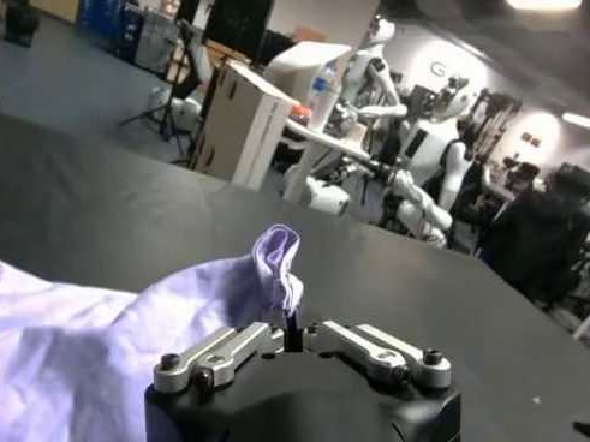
How far into the scene is the spot at pixel <162, 105>, counting from the camera, in feet?
Answer:
11.8 ft
what depth is the spot at pixel <65, 111> at
(Unit: feet)
Answer:
9.5 ft
How much further away from here is the spot at pixel <150, 83> than the spot at pixel <392, 404>, in feet?
Answer:
15.8 ft
What's the distance to the spot at pixel <528, 34> from the camera position, in feet?
Answer:
18.6 ft
